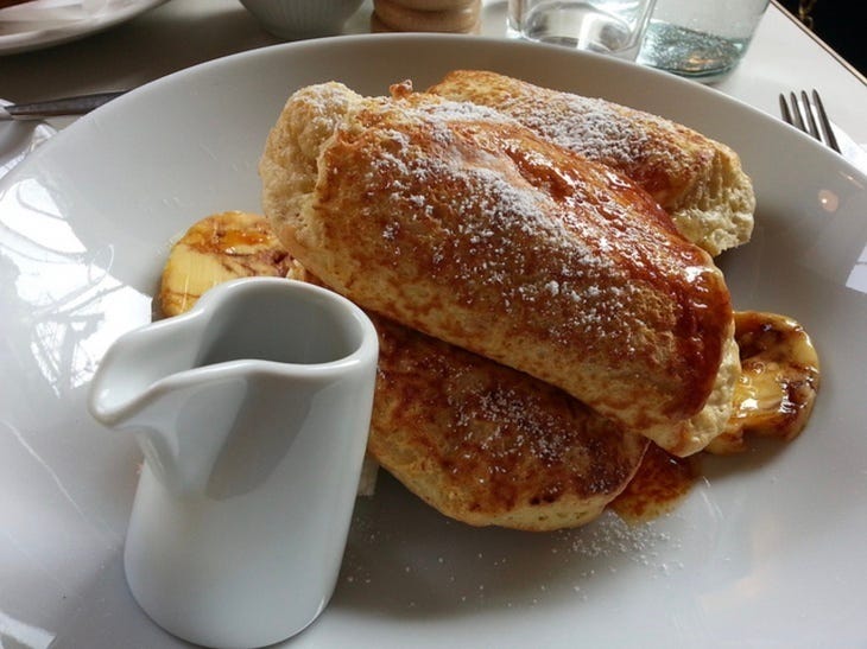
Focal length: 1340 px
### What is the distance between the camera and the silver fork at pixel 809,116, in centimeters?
Approximately 46.2 cm

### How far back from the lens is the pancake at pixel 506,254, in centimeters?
Approximately 29.0 cm

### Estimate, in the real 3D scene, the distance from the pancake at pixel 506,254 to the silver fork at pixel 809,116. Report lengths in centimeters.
Approximately 21.3 cm

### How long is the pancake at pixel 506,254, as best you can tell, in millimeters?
Approximately 116 mm

